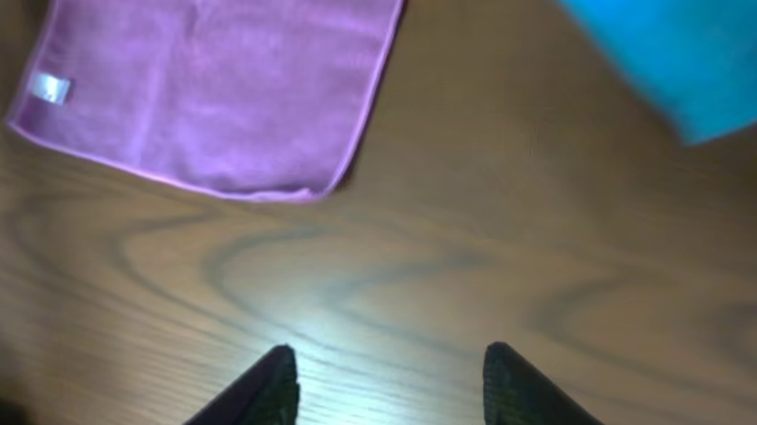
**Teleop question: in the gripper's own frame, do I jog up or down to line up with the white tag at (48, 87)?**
In the gripper frame, the vertical direction toward the white tag at (48, 87) is up.

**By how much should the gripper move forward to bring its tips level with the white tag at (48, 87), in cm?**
Roughly 29.9 cm.

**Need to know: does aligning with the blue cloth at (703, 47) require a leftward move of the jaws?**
Nope

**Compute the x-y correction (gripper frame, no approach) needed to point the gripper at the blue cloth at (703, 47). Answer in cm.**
It's 18.0 cm right and 6.3 cm up in the gripper's frame.

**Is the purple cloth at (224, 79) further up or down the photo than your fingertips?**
The purple cloth at (224, 79) is further up in the photo.

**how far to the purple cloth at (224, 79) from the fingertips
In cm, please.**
I'd put it at 29.3 cm.

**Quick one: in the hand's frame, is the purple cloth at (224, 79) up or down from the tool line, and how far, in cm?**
It's 3.8 cm up.

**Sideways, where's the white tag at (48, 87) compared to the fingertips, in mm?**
About 292 mm left.

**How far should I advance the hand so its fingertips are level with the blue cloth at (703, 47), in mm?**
186 mm ahead.

